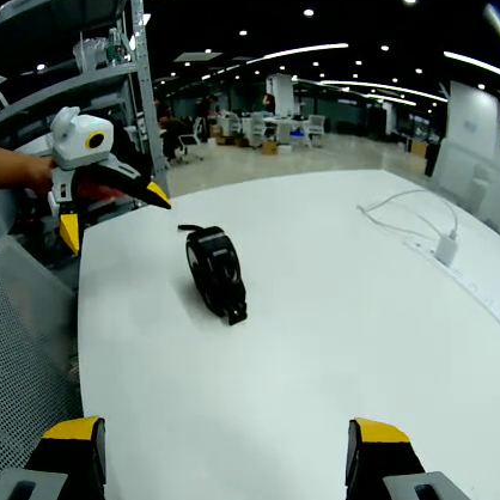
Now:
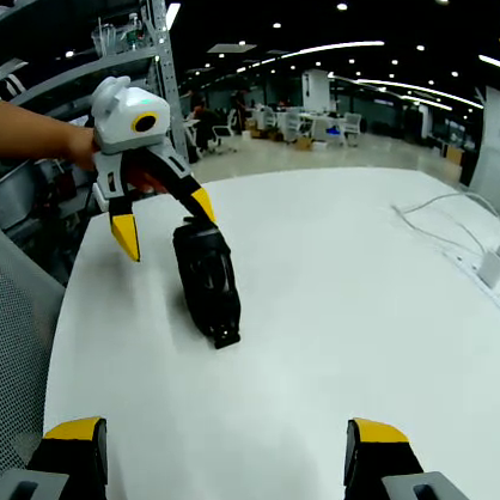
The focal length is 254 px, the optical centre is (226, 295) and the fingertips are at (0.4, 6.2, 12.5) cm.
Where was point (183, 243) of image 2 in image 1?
[197, 244]
